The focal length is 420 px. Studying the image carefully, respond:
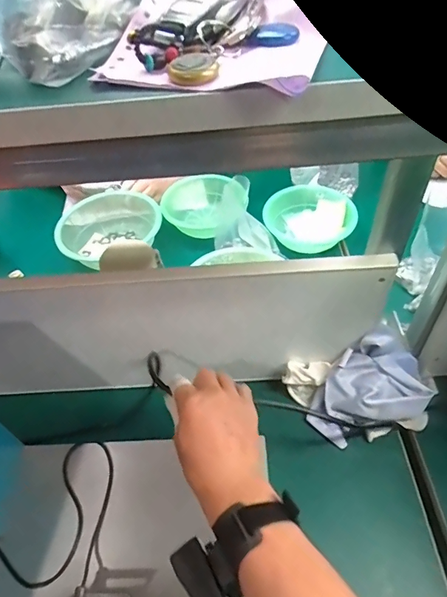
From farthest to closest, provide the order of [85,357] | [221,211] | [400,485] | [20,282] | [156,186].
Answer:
[156,186] → [221,211] → [85,357] → [400,485] → [20,282]

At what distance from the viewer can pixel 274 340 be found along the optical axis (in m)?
0.577

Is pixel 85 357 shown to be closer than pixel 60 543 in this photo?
No

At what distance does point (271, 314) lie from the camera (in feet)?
1.821

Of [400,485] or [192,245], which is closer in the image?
[400,485]

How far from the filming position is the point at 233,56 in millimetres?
239

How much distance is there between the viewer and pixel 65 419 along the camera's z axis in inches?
22.87

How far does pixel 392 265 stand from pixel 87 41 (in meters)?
0.342

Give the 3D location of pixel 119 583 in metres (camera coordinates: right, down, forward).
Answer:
(-0.107, 0.295, 0.438)

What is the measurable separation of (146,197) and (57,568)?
0.621m

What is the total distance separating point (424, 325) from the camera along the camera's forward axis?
537mm

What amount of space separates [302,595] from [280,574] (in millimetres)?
19

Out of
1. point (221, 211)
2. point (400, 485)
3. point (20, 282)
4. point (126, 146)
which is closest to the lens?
point (126, 146)

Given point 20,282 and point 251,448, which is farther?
point 20,282

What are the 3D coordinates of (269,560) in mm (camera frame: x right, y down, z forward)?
(32, 181, 292)

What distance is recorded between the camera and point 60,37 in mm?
236

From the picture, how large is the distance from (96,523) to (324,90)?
0.484 meters

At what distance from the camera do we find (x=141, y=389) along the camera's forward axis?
0.593 meters

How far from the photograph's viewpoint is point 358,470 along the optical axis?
526 millimetres

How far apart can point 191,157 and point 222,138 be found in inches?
1.00

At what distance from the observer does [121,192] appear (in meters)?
0.842

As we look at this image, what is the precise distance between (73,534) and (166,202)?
59.0cm

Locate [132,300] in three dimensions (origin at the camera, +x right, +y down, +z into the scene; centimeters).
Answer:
(-10.9, 0.3, 50.7)
